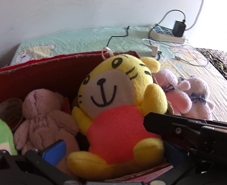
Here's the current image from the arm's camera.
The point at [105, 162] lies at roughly 15.7 cm from the camera.
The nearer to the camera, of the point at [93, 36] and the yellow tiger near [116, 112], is the yellow tiger near [116, 112].
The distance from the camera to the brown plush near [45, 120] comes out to 18.7 cm.
